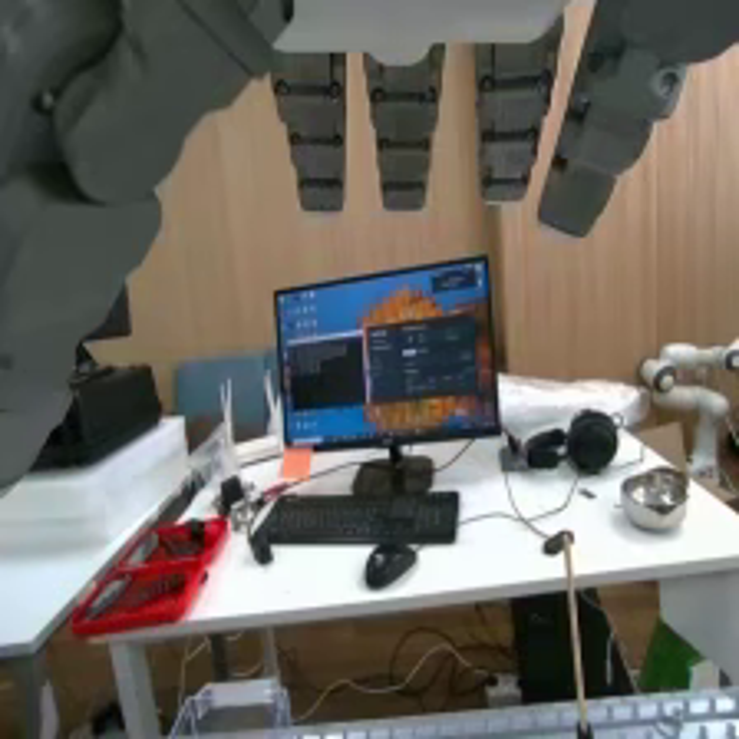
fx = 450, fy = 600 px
width across the metal bowl = 109 mm
